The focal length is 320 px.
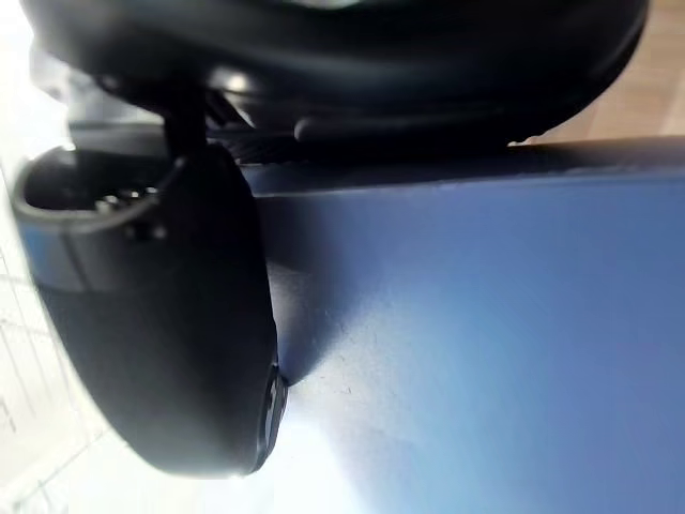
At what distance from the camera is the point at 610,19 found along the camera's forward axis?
0.048m

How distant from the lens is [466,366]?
7.6cm

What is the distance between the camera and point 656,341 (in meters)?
0.064

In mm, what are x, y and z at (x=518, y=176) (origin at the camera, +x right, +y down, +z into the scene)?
(31, -16, 59)

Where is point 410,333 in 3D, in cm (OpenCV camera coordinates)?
(1.5, 1.7, 7.7)

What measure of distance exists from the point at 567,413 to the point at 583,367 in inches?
0.56

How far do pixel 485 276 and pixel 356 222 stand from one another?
1.14 inches

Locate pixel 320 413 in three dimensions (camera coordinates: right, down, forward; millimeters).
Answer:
(-8, 46, 97)

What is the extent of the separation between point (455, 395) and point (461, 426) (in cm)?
1.1

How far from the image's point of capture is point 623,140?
6.6cm

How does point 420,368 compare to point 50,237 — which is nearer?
point 50,237

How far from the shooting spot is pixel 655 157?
0.183 ft

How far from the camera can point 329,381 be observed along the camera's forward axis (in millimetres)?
90

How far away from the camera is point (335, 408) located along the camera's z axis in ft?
0.309

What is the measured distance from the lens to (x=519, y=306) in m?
0.067

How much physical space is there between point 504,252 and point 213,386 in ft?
0.210

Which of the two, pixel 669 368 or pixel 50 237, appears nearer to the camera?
pixel 50 237

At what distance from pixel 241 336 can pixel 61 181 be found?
0.135 ft

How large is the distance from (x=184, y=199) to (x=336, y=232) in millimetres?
31

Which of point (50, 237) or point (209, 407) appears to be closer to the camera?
point (50, 237)

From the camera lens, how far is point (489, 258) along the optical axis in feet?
0.211
